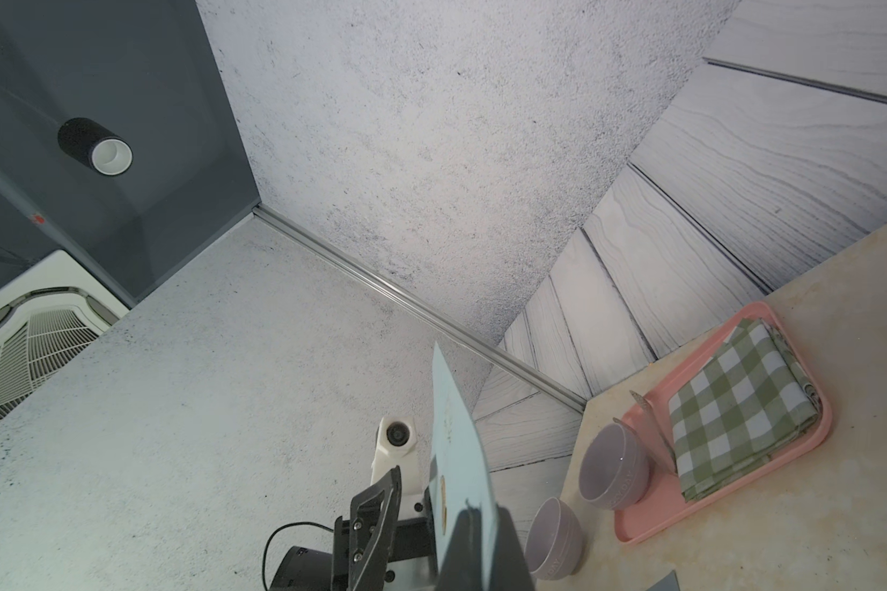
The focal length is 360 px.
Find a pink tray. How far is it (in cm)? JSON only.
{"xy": [663, 508], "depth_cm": 44.1}
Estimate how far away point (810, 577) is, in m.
0.28
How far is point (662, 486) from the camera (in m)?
0.46
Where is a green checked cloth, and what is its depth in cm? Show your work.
Location: (742, 407)
Endpoints: (677, 455), (794, 358)
Span in pixels = √((794 − 677)² + (455 − 358)²) = 152 px
Real span ≈ 16.1 cm
Distance from the camera = focal length × real span / span in pixels = 360 × 16.1 / 152 = 38.1 cm
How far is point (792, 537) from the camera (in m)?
0.30
